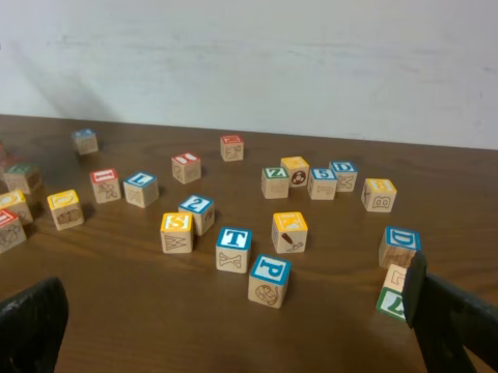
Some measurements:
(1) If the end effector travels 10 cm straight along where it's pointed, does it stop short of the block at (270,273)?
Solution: Yes
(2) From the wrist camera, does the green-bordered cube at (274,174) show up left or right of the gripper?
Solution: Right
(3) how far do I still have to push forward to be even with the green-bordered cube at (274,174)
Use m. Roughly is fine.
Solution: Around 0.32 m
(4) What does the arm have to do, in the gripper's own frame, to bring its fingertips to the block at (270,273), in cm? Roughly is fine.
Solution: Right: 3 cm / down: 11 cm / forward: 15 cm
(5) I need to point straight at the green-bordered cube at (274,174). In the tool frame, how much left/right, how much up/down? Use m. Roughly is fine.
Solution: Right: 0.05 m / down: 0.09 m
